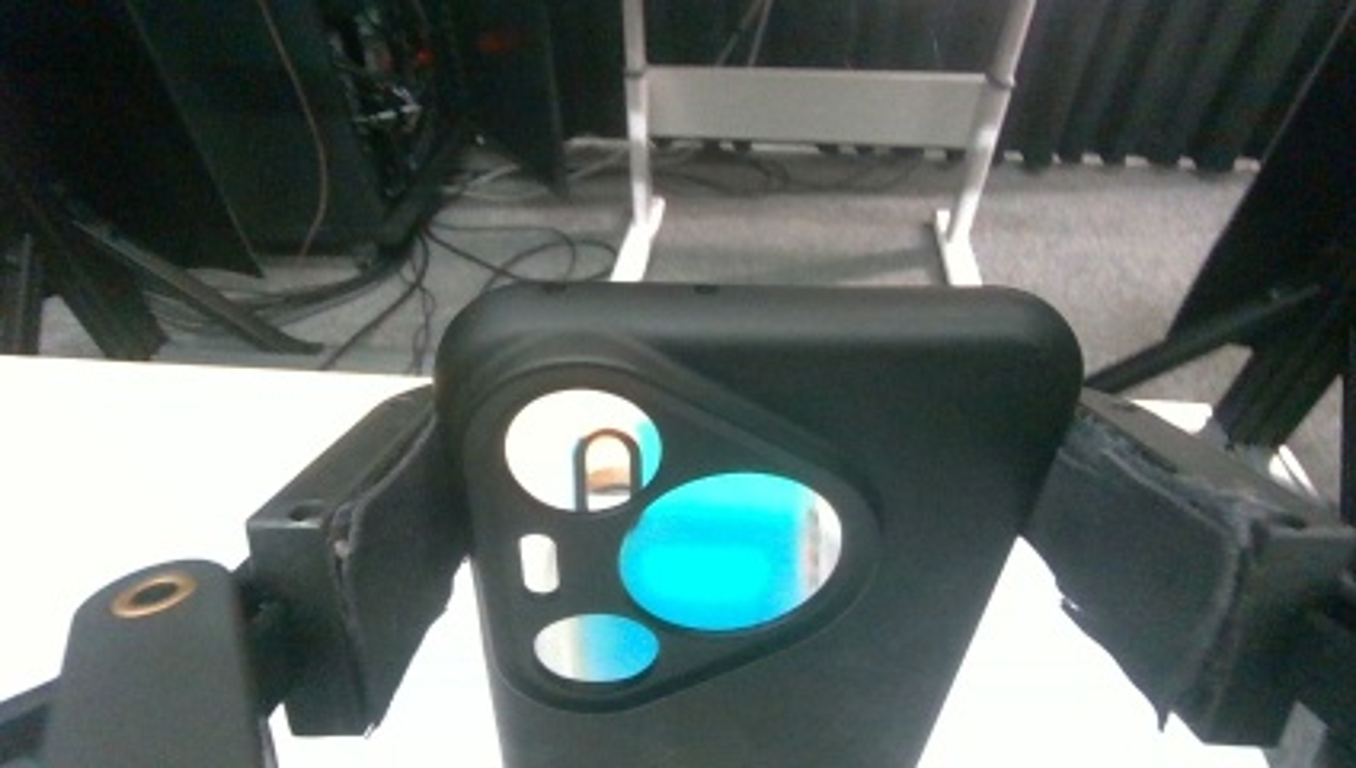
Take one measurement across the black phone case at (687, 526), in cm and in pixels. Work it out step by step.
Real size ≈ 6.8 cm
Edges: (471, 526), (1018, 526)
Apparent size = 1018 - 471 = 547 px
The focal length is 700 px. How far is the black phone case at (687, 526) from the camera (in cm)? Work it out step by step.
Depth = focal length * real size / apparent size = 700 * 6.8 / 547 = 8.7 cm
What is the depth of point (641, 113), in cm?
151.9
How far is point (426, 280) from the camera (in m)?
1.608
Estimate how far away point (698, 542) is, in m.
0.085
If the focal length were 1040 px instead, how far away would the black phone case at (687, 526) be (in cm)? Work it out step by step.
Depth = focal length * real size / apparent size = 1040 * 6.8 / 547 = 12.9 cm
